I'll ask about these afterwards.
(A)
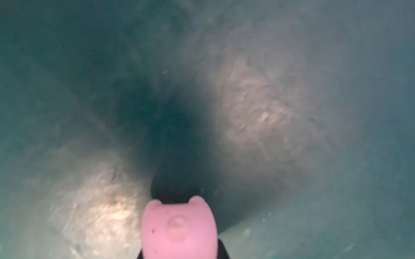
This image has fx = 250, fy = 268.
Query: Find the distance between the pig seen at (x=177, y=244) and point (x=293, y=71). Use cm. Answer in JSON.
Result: {"value_cm": 6.2}
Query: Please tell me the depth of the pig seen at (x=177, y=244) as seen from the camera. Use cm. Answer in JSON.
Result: {"value_cm": 6.9}
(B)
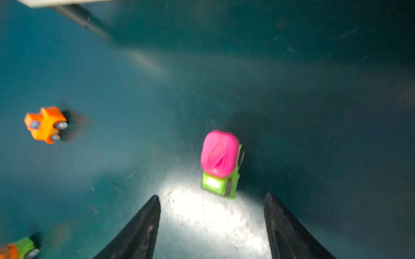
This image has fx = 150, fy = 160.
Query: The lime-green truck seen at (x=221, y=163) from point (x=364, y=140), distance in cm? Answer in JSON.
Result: {"value_cm": 10.0}
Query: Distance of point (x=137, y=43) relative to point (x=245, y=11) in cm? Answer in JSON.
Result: {"value_cm": 13.3}
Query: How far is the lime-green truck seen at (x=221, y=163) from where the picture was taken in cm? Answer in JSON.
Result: {"value_cm": 9.8}
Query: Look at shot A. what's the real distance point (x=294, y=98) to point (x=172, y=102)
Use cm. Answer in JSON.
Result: {"value_cm": 4.2}
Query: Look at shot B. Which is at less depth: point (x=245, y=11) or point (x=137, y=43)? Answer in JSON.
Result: {"value": "point (x=245, y=11)"}
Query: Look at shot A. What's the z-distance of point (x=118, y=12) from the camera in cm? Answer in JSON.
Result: {"value_cm": 7.1}
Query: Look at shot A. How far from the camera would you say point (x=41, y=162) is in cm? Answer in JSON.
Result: {"value_cm": 8.4}
